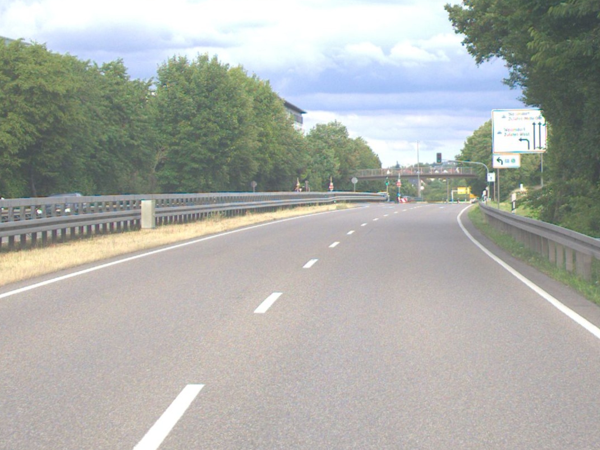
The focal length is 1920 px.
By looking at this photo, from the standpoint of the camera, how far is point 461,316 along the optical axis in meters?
21.3

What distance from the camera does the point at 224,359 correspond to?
640 inches

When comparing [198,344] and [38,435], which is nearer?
[38,435]

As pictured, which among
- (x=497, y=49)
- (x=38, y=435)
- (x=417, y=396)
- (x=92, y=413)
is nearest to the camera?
(x=38, y=435)

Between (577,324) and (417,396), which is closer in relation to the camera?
(417,396)

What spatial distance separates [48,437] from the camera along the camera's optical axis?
11.3 meters

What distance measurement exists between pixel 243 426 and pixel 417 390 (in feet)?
7.48

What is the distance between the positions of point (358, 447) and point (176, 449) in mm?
1027

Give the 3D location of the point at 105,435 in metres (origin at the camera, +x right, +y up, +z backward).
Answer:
(-1.15, -1.24, -11.38)

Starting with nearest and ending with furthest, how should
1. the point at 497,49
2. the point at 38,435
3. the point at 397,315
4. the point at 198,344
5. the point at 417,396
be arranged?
1. the point at 38,435
2. the point at 417,396
3. the point at 198,344
4. the point at 397,315
5. the point at 497,49

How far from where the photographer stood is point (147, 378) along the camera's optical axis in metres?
14.6

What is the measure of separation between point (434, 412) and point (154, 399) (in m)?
2.01

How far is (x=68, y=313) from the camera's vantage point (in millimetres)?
21427

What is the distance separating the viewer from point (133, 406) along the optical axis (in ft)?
42.2

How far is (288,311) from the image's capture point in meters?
21.8

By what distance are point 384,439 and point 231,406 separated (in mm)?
1928

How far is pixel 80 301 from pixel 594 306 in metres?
6.33

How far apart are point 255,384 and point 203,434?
270 centimetres

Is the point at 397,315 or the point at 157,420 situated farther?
the point at 397,315

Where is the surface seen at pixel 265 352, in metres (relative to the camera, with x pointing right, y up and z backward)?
(-0.30, -1.11, -16.85)

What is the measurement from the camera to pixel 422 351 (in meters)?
17.1

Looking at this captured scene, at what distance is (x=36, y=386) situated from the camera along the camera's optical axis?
14.2 m

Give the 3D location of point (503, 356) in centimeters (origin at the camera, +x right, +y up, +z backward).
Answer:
(174, -112, -1639)
